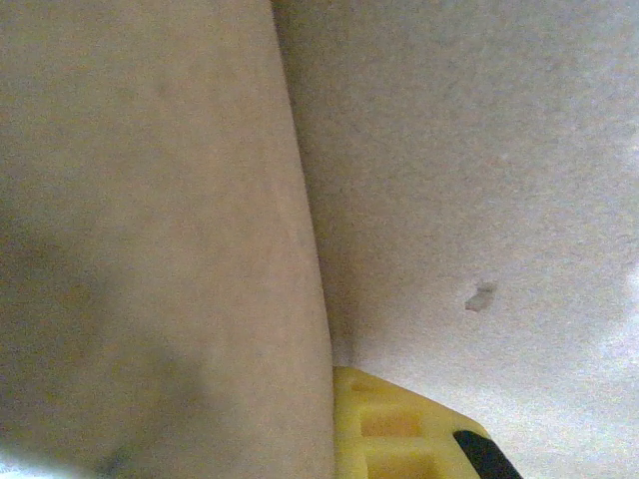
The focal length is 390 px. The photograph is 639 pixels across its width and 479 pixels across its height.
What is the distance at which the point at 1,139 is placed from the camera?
0.026 meters

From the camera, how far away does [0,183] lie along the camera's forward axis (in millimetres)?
26
